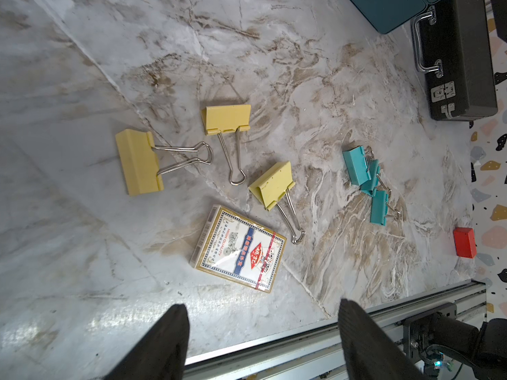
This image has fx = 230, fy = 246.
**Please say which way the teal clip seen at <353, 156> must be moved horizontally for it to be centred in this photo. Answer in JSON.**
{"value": "left"}

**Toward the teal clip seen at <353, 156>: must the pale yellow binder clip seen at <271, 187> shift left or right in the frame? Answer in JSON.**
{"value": "right"}

